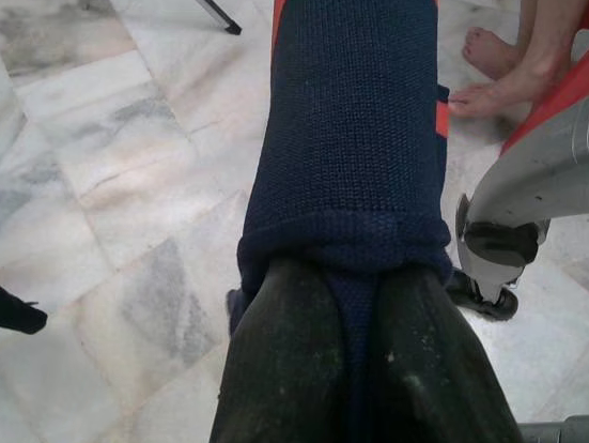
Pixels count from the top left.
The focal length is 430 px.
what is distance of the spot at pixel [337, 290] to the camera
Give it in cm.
Around 7.1 centimeters.
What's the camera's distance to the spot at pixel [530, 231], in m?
Around 0.462 meters.
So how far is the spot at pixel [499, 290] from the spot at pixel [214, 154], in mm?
Around 618 millimeters.
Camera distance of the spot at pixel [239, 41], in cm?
Around 103.2 centimeters.
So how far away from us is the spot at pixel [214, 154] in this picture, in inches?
Around 36.6 inches.
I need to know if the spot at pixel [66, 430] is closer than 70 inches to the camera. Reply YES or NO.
YES.
